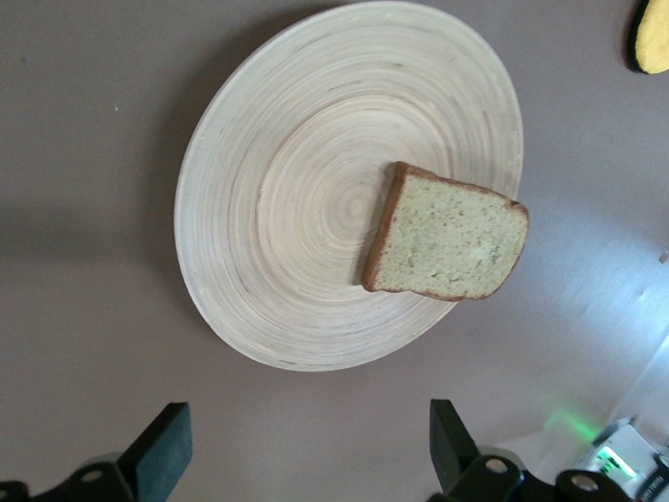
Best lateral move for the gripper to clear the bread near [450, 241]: left.
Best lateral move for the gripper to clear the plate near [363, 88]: left.
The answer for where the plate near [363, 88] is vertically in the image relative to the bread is up.
